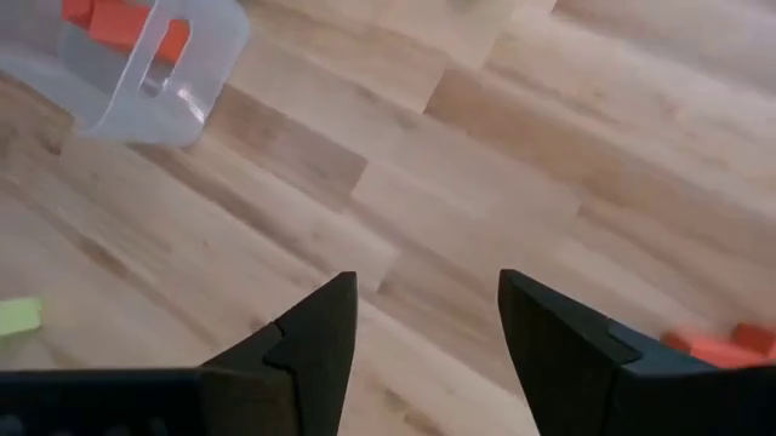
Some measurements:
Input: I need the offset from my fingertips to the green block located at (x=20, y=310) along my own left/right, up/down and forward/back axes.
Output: 0.342 m to the left, 0.140 m down, 0.196 m forward
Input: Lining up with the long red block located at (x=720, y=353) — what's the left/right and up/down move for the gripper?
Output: 0.153 m to the right, 0.077 m down
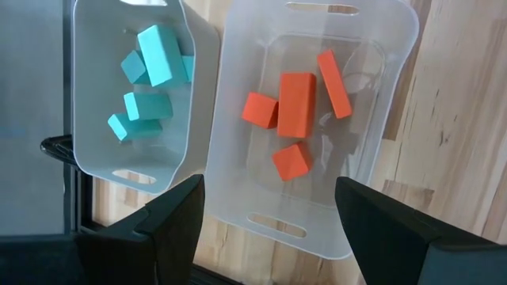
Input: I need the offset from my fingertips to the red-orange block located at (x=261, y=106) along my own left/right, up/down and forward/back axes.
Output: 0.004 m to the left, 0.003 m up, 0.159 m forward
